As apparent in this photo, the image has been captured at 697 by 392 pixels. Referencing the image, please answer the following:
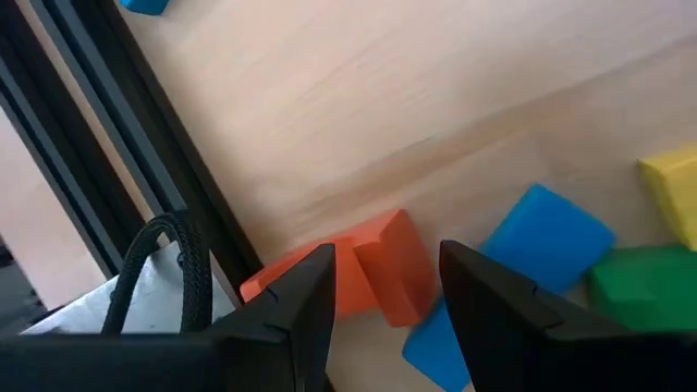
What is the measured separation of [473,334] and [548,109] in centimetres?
6.7

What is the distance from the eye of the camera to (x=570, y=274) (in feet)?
0.311

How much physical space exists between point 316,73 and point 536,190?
8.0 centimetres

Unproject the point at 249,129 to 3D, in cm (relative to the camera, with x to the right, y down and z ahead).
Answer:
(-4.0, -2.7, 13.7)

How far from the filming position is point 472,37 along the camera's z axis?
0.103m

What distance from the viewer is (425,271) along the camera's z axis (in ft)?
0.392

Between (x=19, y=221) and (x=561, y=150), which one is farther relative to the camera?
(x=19, y=221)

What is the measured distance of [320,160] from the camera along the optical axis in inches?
5.14

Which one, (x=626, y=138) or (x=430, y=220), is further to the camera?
(x=430, y=220)

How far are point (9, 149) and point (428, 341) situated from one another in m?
0.221

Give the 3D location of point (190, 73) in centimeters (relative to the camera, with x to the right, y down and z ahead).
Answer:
(-6.4, -5.0, 14.0)

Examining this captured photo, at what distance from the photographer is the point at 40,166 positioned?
6.56 inches

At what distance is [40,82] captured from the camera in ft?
0.538

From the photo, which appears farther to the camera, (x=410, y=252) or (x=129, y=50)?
(x=129, y=50)

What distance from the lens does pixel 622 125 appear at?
0.315ft

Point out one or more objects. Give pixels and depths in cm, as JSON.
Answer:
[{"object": "orange-red block", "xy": [370, 271], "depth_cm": 10.4}, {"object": "blue block", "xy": [540, 231], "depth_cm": 9.5}]

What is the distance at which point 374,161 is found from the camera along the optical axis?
0.124 m

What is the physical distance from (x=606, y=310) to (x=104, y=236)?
19.7cm
